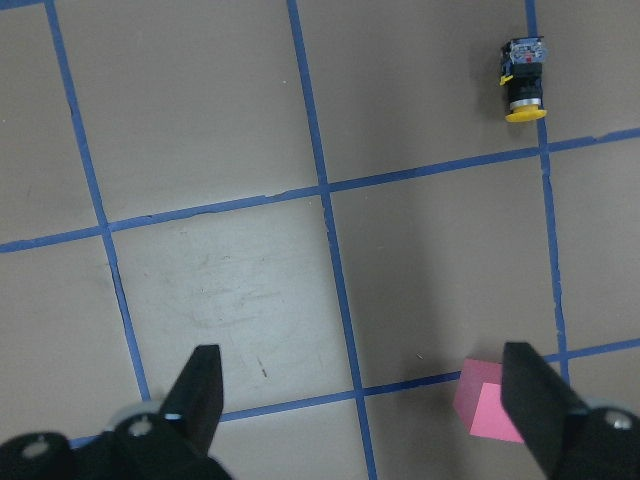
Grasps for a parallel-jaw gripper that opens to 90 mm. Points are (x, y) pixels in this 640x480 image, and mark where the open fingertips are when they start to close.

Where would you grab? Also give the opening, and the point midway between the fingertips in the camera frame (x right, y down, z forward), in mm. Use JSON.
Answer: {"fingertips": [[486, 83], [548, 81]], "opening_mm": 65, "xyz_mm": [195, -160, 480]}

